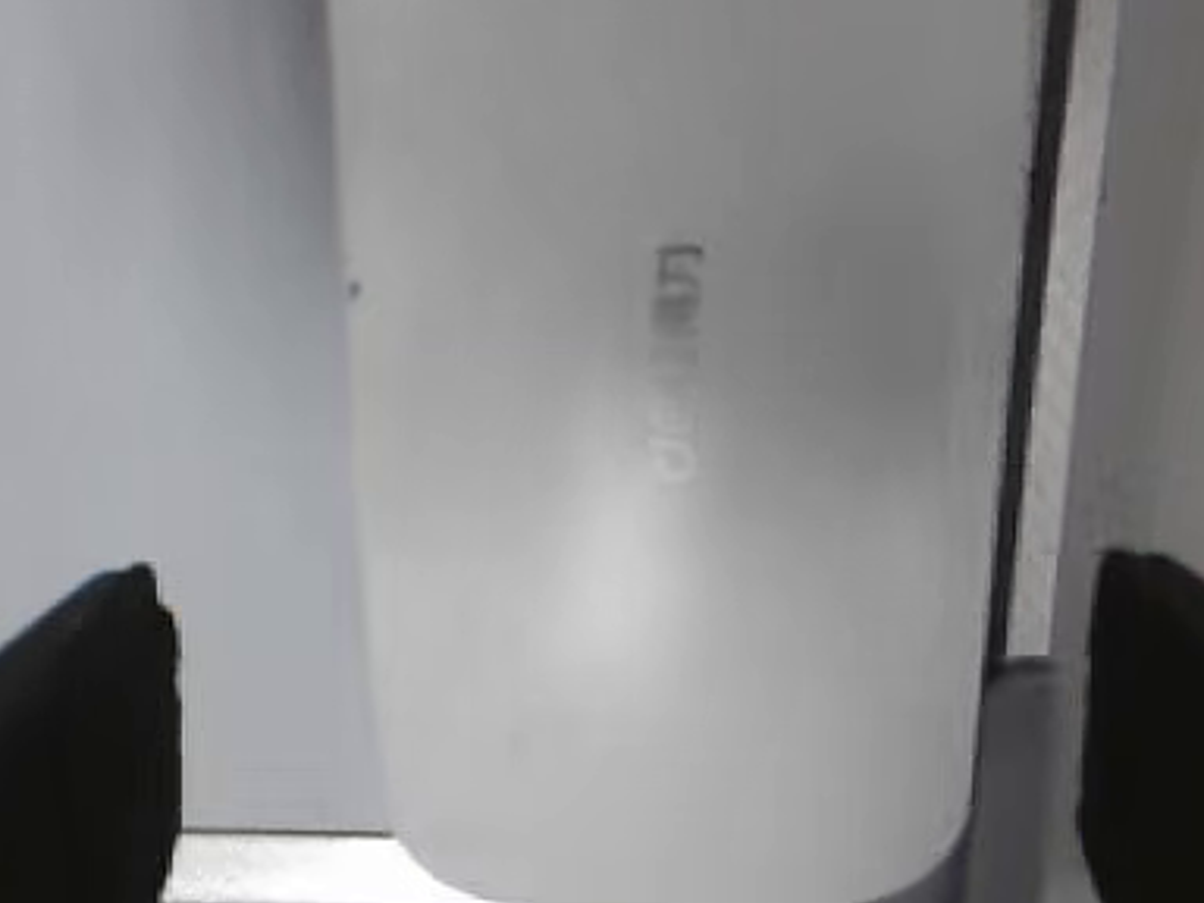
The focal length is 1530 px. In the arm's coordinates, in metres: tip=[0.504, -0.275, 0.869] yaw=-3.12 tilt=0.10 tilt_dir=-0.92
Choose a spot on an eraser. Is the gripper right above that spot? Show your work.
Eraser: pixel (685, 252)
Going straight down, the gripper lands at: (639, 478)
Gap right in the image: about 0.004 m
Gap up in the image: about 0.023 m
Image right, in the arm's axes = (cos(yaw), sin(yaw)) = (cos(-3.12), sin(-3.12)) = (-1.000, -0.022)
Image up, in the arm's axes = (-sin(yaw), cos(yaw)) = (0.022, -1.000)
Move = gap right * image right + gap up * image up = 0.004 * (-1.000, -0.022) + 0.023 * (0.022, -1.000) = (-0.003, -0.023) m
New position = tip + move = (0.504, -0.275) + (-0.003, -0.023) = (0.501, -0.298) m
Distance to move = sqrt((-0.003)^2 + (-0.023)^2) = 0.023 m
Lined up (within 0.02 m)? 0.023 >= 0.02, so no
